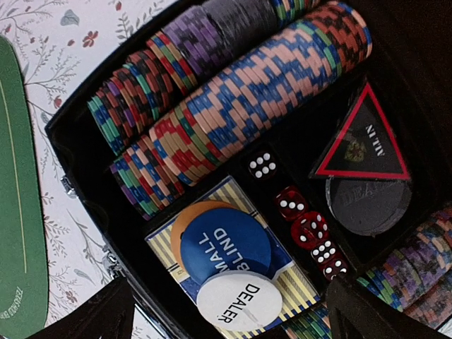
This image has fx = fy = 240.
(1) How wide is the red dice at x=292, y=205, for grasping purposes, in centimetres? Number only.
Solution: 1.5
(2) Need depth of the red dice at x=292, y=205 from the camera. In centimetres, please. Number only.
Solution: 12.7
